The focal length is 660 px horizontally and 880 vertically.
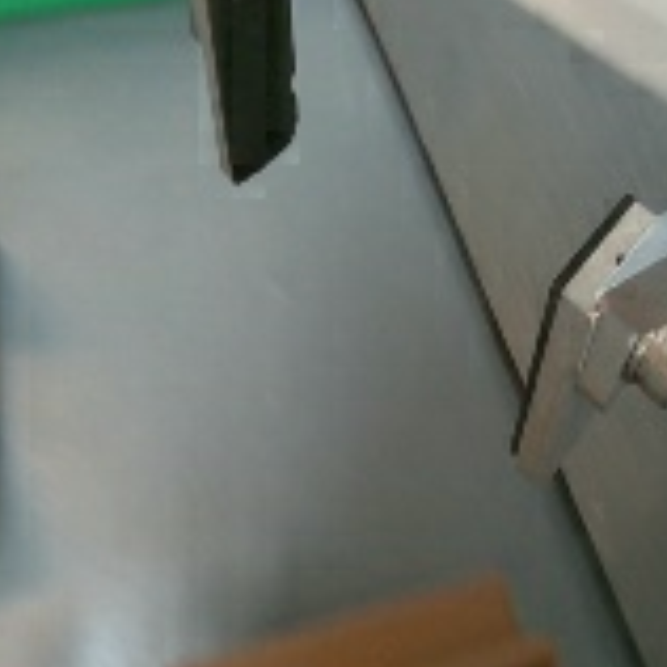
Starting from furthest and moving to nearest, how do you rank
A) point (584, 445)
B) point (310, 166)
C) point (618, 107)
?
1. point (310, 166)
2. point (618, 107)
3. point (584, 445)

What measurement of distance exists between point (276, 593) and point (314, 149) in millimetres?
183

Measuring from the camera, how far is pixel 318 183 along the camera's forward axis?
1.094ft

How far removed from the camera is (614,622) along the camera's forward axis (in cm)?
22.8

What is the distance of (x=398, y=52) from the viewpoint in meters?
0.375

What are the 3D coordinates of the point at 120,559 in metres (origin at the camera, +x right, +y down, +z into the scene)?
(-0.074, 0.059, 0.227)

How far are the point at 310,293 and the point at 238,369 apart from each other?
0.146 feet

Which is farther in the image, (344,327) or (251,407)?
(344,327)

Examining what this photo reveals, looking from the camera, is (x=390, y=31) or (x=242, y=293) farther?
(x=390, y=31)

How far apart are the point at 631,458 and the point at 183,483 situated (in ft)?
0.536

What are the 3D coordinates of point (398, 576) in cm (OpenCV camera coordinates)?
(2.4, 6.5, 23.2)

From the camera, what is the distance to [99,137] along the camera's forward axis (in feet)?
1.110

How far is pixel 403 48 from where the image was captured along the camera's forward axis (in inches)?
14.70

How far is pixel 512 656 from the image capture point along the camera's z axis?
0.551ft

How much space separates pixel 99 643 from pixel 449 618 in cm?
11.4

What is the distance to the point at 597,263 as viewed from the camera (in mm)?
112

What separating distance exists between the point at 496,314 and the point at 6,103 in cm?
25.7

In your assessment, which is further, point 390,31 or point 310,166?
point 390,31

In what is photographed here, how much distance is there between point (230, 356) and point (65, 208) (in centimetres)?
10.1

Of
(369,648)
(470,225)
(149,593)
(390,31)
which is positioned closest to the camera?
(369,648)

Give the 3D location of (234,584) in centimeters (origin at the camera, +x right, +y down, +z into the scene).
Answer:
(-3.4, 6.6, 22.6)

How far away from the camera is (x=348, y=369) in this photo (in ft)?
0.906

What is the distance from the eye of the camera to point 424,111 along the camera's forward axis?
35.0 cm
